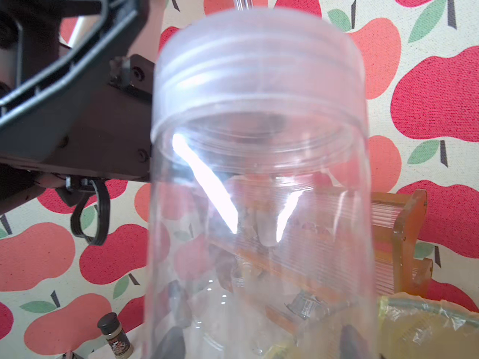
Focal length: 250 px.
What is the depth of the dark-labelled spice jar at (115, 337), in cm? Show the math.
Actual size ≈ 11.3 cm
Endpoints: (104, 315), (126, 358)
Size in pixels = √((126 − 104)² + (358 − 315)²) = 48 px
Distance from the camera = focal length × actual size / size in pixels = 250 × 11.3 / 48 = 58.9 cm
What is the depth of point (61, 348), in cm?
66.0
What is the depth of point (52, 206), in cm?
58.7
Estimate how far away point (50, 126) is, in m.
0.071
